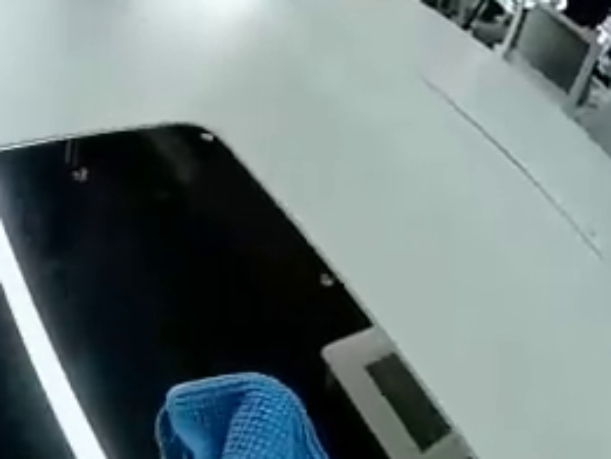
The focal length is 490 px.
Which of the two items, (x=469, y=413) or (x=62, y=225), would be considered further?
(x=469, y=413)

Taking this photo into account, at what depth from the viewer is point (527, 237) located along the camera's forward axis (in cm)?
35.6

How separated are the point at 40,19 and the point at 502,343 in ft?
1.205

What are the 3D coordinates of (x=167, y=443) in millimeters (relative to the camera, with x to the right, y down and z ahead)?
(-37, 58, 122)

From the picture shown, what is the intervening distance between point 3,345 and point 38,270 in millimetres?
33

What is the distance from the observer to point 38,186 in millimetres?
179

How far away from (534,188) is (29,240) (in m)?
0.446

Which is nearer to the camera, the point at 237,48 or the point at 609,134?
the point at 237,48

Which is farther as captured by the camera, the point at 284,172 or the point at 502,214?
the point at 502,214

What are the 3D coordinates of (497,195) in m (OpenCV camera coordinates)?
(0.157, -0.033, 0.385)

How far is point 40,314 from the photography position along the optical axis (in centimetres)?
13.8

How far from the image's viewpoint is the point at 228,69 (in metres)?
0.336

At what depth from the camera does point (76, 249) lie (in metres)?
0.164

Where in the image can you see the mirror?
(127,322)

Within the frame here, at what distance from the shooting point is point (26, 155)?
189mm

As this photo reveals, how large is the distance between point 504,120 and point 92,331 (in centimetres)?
58.4

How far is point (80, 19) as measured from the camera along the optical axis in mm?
321

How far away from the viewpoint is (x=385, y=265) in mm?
240
